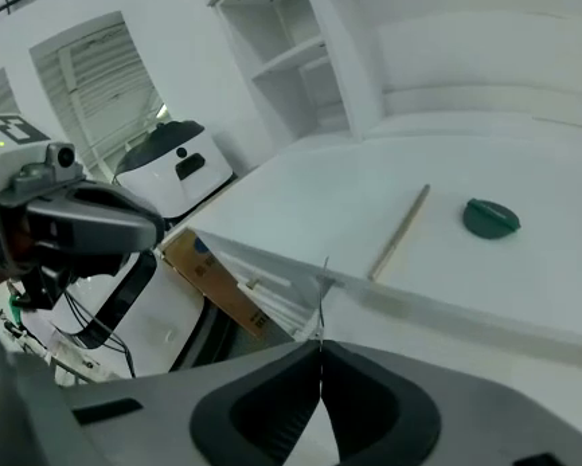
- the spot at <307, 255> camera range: 21.7 cm
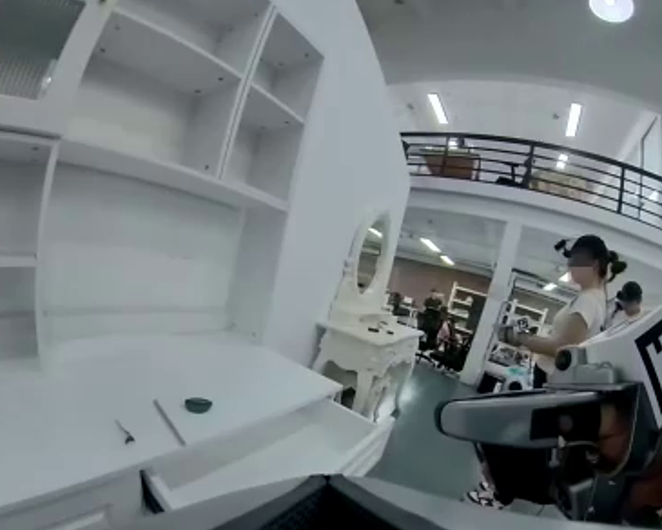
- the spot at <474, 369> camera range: 343.1 cm
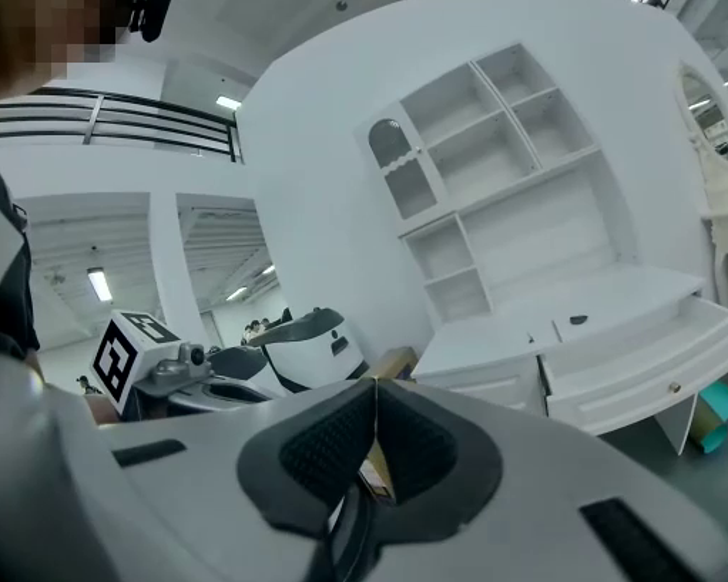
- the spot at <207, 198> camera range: 164.5 cm
